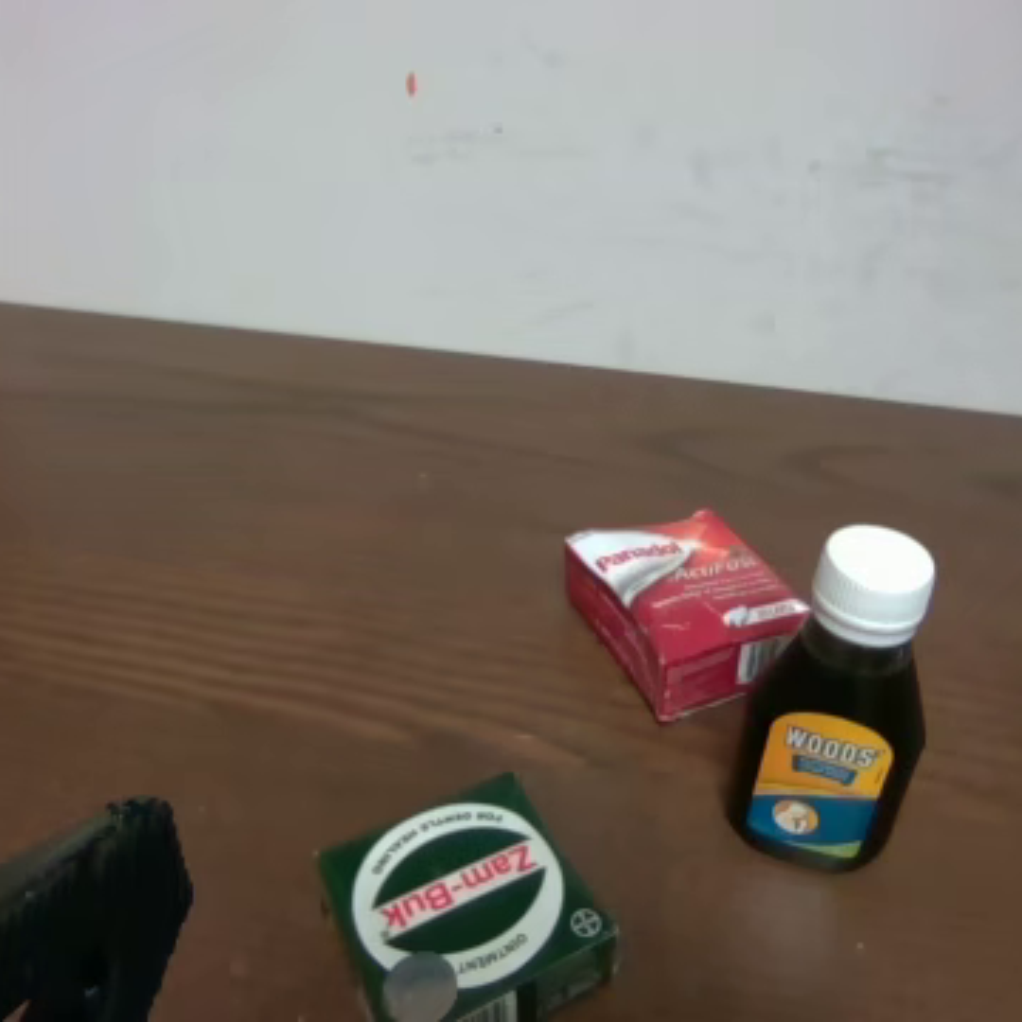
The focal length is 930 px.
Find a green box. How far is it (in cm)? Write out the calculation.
Location: (475, 926)
Edge pixels: (356, 967), (576, 873)
Apparent span = sqrt((576 - 356)**2 + (967 - 873)**2) = 239 px
Actual span ~ 6.1 cm
Depth = focal length * actual span / apparent span = 930 * 6.1 / 239 = 23.7 cm
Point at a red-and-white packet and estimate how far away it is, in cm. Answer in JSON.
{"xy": [685, 600], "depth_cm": 34.8}
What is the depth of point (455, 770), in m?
0.315
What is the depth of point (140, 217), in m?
0.604
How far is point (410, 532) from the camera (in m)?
0.440
